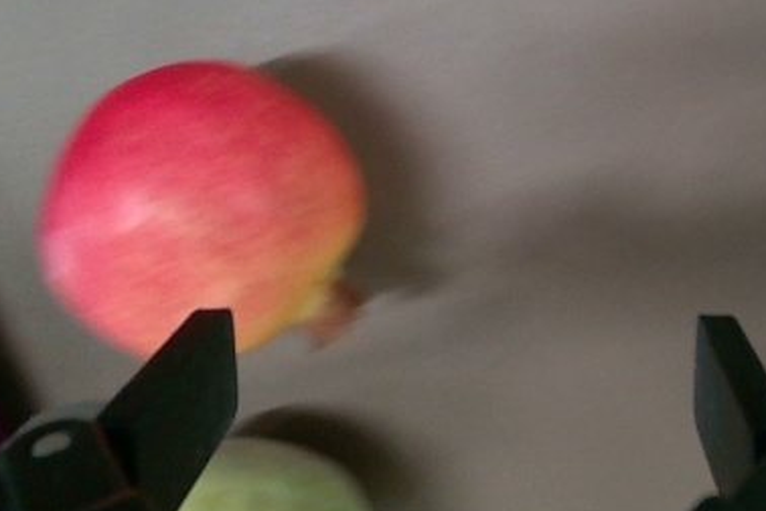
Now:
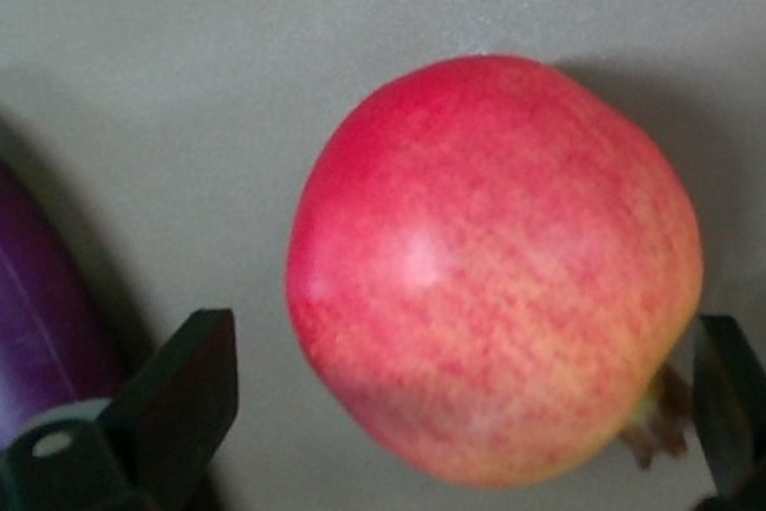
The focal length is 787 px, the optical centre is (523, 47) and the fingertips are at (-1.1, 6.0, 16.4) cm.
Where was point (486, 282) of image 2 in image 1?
[169, 225]
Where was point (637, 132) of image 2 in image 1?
[313, 117]
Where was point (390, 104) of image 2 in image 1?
[112, 102]
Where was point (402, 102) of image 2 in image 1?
[119, 101]
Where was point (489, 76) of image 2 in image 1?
[187, 82]
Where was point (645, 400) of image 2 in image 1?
[309, 300]
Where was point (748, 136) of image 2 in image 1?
[418, 114]
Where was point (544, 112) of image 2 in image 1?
[222, 109]
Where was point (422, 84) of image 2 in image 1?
[137, 87]
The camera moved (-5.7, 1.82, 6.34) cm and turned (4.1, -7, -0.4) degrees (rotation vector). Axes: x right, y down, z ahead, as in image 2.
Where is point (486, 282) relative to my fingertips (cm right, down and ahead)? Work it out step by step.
In image 1: (169, 225)
Lens distortion: small
With the camera's turn undone = (169, 225) rotated by (-4.1, 7, 0.4) degrees = (272, 274)
Shift in x = 272 - 486 = -214 px
Pixels from centre = 272 - 523 = -251 px
Depth = (focal length * move right - pixels from centre * move ahead) / shift = (787 * (-5.7) - (-251) * 6.34) / (-214) = (-4485.9 - (-1591.34)) / (-214) = -2894.56 / (-214) = 13.5 cm
Right of the camera = (x - centre x) * depth / focal length = (486 - 523) * 13.5 / 787 = -0.6 cm
Down from the camera = (y - centre y) * depth / focal length = (282 - 47) * 13.5 / 787 = 4.0 cm
From the fingertips = (right, down, depth) - fingertips = (-0.6, 4.0, 13.5) - (-1.1, 6.0, 16.4) = (0.5, -2.0, -2.9) cm
Between the fingers? no
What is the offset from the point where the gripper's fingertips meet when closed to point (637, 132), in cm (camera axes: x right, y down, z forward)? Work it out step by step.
In image 1: (313, 117)
Lens distortion: small
With the camera's turn undone = (313, 117) rotated by (-4.1, 7, 0.4) degrees = (411, 171)
Shift in x = 411 - 637 = -226 px
Pixels from centre = 411 - 523 = -112 px
Depth = (focal length * move right - pixels from centre * move ahead) / shift = (787 * (-5.7) - (-112) * 6.34) / (-226) = (-4485.9 - (-710.08)) / (-226) = -3775.82 / (-226) = 16.7 cm
Right of the camera = (x - centre x) * depth / focal length = (637 - 523) * 16.7 / 787 = 2.4 cm
Down from the camera = (y - centre y) * depth / focal length = (132 - 47) * 16.7 / 787 = 1.8 cm
From the fingertips = (right, down, depth) - fingertips = (2.4, 1.8, 16.7) - (-1.1, 6.0, 16.4) = (3.5, -4.2, 0.3) cm
Between the fingers? no
